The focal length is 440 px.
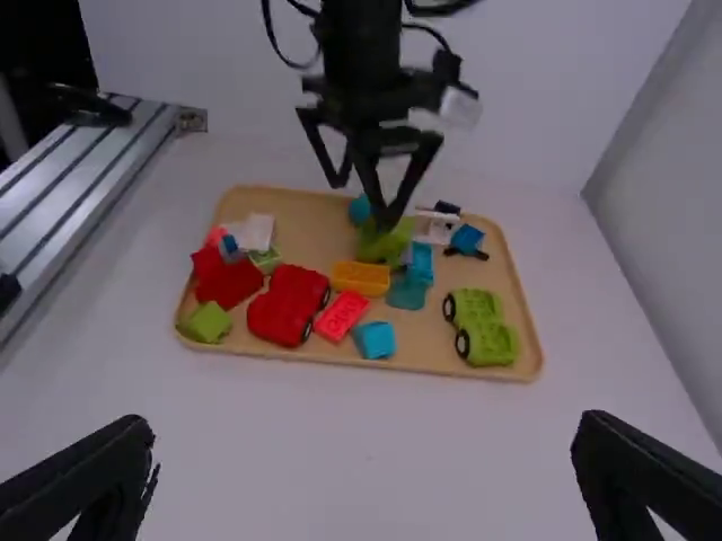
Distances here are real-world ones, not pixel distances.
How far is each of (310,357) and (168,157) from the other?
40.0cm

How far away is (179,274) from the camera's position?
1.576 feet

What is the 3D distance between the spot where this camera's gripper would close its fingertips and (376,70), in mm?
275

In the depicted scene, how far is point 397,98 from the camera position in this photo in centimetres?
30.4

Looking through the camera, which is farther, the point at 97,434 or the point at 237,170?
the point at 237,170

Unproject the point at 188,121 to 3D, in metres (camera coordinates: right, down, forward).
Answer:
(-0.267, -0.238, 0.678)

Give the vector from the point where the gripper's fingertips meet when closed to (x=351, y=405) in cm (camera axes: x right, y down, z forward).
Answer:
(-1.1, 8.3, 30.7)

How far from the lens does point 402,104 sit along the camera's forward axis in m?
0.306

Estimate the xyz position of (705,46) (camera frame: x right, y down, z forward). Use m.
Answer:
(0.431, -0.288, 0.551)

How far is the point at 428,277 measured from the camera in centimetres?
50.6

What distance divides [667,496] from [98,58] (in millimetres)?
789

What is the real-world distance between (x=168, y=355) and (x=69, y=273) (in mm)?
150

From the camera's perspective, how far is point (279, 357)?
16.58 inches

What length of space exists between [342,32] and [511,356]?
0.329m

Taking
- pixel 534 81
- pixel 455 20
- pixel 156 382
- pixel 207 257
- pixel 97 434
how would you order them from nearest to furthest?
pixel 97 434
pixel 156 382
pixel 207 257
pixel 455 20
pixel 534 81

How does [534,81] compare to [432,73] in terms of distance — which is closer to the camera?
[432,73]

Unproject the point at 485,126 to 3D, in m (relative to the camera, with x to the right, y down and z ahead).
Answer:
(0.188, -0.228, 0.675)

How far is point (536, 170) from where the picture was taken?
28.42 inches

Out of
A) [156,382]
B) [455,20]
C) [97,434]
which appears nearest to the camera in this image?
[97,434]

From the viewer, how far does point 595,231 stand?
2.200 feet

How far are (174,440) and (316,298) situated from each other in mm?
179

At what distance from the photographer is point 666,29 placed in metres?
0.573

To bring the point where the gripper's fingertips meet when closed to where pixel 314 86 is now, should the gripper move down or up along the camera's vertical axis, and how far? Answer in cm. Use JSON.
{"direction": "up", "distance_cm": 17.9}

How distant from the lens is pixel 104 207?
19.78 inches

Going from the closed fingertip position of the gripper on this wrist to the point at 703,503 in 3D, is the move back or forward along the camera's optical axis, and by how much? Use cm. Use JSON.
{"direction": "back", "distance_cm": 3.4}

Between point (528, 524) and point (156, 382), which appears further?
point (156, 382)

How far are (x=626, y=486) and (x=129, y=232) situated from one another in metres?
0.547
